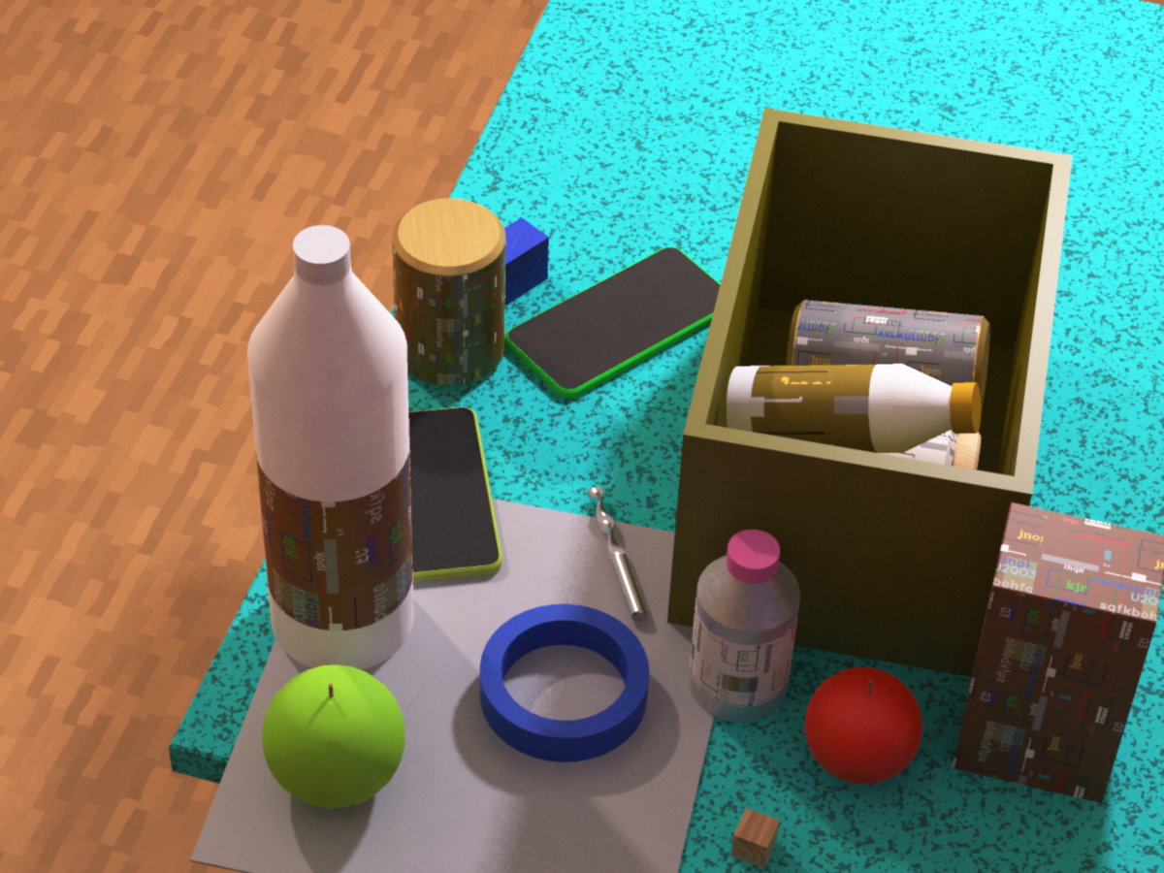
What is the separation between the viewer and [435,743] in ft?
5.06

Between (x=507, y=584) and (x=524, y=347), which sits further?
(x=524, y=347)

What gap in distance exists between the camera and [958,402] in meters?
1.53

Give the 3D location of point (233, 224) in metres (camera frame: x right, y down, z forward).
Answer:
(-0.409, -0.248, 3.047)

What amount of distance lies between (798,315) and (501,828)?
38.0 cm

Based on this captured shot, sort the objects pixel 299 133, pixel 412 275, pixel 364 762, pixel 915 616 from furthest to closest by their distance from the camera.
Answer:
pixel 299 133 > pixel 412 275 > pixel 915 616 > pixel 364 762

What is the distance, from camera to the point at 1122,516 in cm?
168.6

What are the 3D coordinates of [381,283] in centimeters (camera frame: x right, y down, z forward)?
(-23.0, -17.5, 298.5)

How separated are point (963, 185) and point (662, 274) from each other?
23.7 centimetres

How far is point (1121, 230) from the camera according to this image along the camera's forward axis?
187.7cm

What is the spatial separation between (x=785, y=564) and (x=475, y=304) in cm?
28.9

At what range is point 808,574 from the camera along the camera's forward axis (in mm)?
1552

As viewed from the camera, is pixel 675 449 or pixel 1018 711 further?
pixel 675 449

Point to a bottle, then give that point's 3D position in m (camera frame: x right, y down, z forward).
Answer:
[744,630], at (0.094, 0.111, 1.497)

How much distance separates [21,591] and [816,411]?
4.376 ft

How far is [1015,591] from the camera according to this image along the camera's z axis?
1.42 m

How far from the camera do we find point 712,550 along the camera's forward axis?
5.099ft

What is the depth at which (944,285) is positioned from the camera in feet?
5.75
